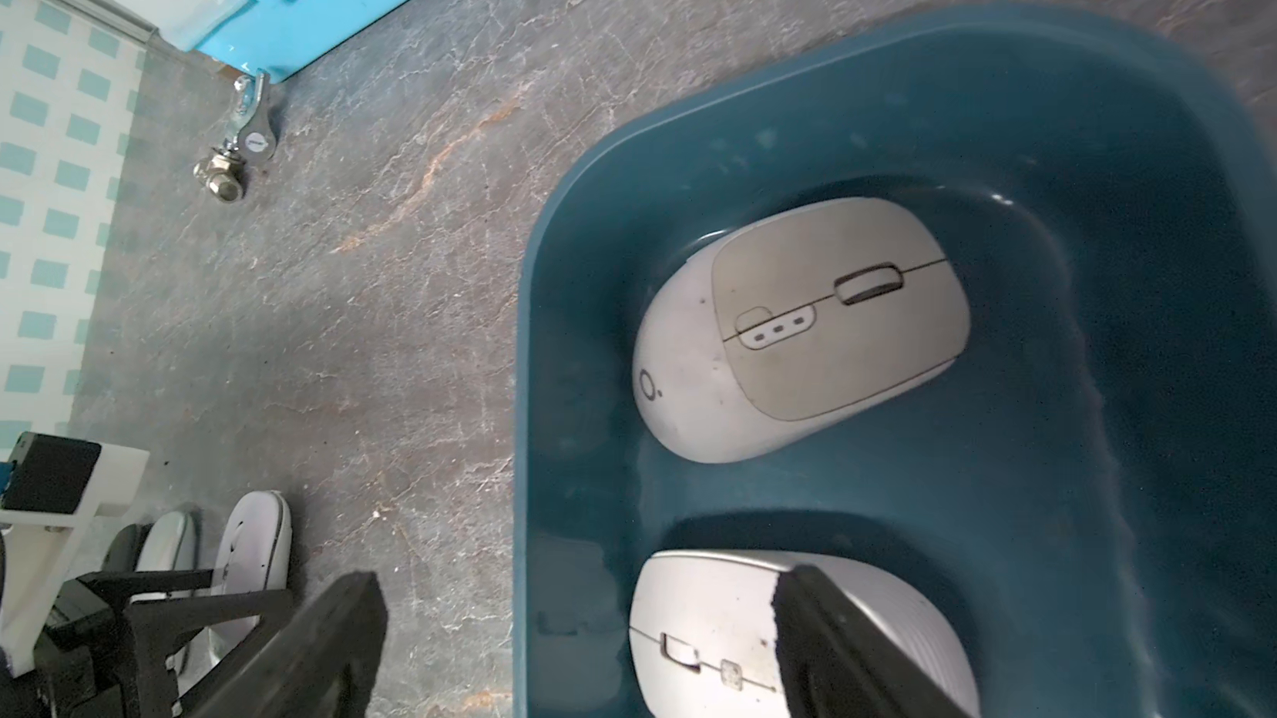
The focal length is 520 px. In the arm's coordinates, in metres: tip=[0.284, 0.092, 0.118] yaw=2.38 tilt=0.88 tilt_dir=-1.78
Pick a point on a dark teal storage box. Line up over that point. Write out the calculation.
Dark teal storage box: pixel (1090, 488)
Where the gripper would land: (718, 552)
Offset right in the image ~ 0.092 m
Offset up in the image ~ 0.020 m
Image right, in the arm's axes = (cos(yaw), sin(yaw)) = (cos(2.38), sin(2.38)) = (-0.724, 0.690)
Image up, in the arm's axes = (-sin(yaw), cos(yaw)) = (-0.690, -0.724)
Move = offset right * image right + offset up * image up = 0.092 * (-0.724, 0.690) + 0.020 * (-0.690, -0.724) = (-0.080, 0.049) m
New position = tip + move = (0.284, 0.092) + (-0.080, 0.049) = (0.204, 0.141) m
Distance to move = sqrt((-0.080)**2 + 0.049**2) = 0.094 m
Already lined up (within 0.02 m)? 0.094 >= 0.02, so no
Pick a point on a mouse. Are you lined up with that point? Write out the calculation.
Mouse: pixel (807, 318)
Where the gripper would land: (718, 552)
Offset right in the image ~ 0.033 m
Offset up in the image ~ 0.064 m
Image right, in the arm's axes = (cos(yaw), sin(yaw)) = (cos(2.38), sin(2.38)) = (-0.724, 0.690)
Image up, in the arm's axes = (-sin(yaw), cos(yaw)) = (-0.690, -0.724)
Move = offset right * image right + offset up * image up = 0.033 * (-0.724, 0.690) + 0.064 * (-0.690, -0.724) = (-0.068, -0.024) m
New position = tip + move = (0.284, 0.092) + (-0.068, -0.024) = (0.216, 0.068) m
Distance to move = sqrt((-0.068)**2 + (-0.024)**2) = 0.072 m
Lined up (within 0.02 m)? 0.072 >= 0.02, so no
